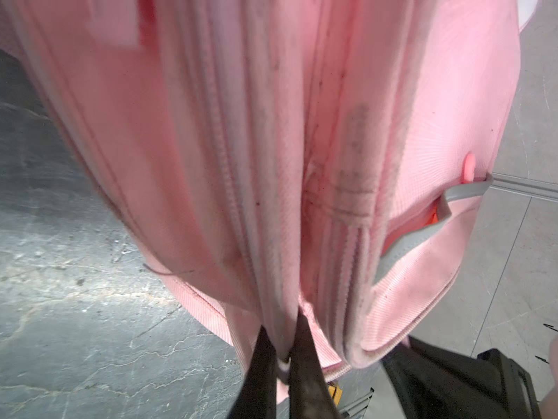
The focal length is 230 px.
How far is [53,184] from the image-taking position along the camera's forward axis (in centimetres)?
10.8

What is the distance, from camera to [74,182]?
11.2 cm

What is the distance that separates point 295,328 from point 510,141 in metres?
0.823

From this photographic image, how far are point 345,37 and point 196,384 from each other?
0.248 m

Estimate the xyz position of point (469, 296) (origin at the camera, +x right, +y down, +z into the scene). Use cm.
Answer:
(57.7, 24.6, 70.5)

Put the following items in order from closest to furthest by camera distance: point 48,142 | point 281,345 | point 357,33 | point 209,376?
point 357,33, point 281,345, point 48,142, point 209,376

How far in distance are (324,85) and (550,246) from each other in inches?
37.46

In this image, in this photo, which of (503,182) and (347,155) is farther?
(503,182)

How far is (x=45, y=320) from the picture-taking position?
12.2 centimetres

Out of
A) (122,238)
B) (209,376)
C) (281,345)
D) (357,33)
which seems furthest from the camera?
(209,376)

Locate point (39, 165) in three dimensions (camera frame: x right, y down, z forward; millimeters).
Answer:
(-103, -18, 103)

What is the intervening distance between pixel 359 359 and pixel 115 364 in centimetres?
14.8

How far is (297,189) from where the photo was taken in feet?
0.188

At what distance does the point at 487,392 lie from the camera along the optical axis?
14.6 centimetres

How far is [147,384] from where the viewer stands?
17.4cm

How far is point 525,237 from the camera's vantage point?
2.200 feet

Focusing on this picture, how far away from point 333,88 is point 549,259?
0.943m

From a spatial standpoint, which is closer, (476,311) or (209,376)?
(209,376)

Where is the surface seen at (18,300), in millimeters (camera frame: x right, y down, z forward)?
(-120, 39, 113)

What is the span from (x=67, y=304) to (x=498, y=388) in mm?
250

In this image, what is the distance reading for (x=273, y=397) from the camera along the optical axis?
0.063 metres

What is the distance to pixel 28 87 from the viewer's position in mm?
93

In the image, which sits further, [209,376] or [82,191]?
[209,376]
